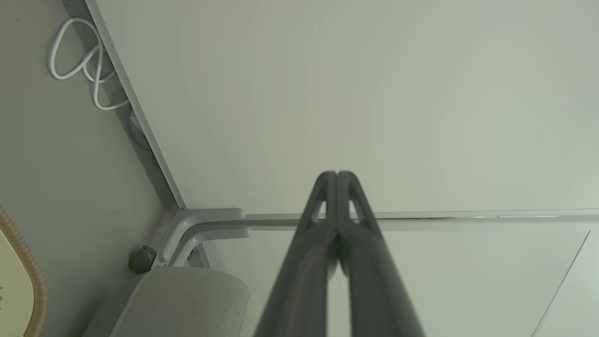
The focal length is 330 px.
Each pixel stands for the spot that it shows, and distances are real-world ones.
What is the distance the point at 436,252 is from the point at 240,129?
65.6cm

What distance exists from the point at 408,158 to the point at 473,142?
0.15m

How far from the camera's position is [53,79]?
63.4 cm

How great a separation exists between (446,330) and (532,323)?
0.32m

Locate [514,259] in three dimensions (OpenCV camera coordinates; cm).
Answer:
(64.7, 27.8, 89.4)

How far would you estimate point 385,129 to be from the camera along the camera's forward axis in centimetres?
70.7

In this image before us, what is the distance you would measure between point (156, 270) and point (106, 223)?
148mm

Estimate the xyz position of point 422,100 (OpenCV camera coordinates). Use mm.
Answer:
(261, -144, 652)

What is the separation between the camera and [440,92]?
0.64 m

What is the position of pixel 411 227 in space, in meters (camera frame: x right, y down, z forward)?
(0.311, 0.165, 0.865)

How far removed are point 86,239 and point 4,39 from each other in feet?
1.25

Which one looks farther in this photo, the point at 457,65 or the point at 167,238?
the point at 167,238

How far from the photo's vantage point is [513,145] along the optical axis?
2.252 feet

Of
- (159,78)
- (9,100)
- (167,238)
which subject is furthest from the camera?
(167,238)

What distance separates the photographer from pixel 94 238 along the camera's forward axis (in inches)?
28.33

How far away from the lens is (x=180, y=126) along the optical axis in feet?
2.51

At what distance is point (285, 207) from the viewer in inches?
34.96

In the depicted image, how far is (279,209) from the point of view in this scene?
896mm

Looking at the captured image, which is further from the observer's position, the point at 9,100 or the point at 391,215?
the point at 391,215

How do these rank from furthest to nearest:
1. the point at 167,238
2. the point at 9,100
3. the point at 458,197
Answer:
the point at 167,238 > the point at 458,197 > the point at 9,100

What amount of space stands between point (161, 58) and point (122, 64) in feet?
0.28

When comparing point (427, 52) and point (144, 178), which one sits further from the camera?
point (144, 178)

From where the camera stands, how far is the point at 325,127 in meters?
0.72
